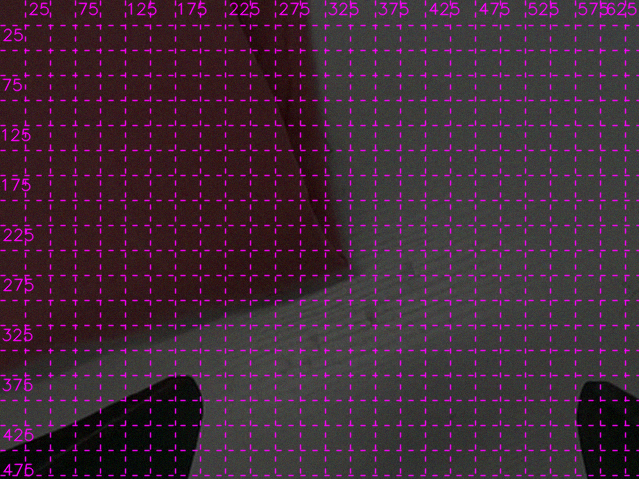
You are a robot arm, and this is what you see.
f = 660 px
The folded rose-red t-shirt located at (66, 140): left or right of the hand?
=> Left.
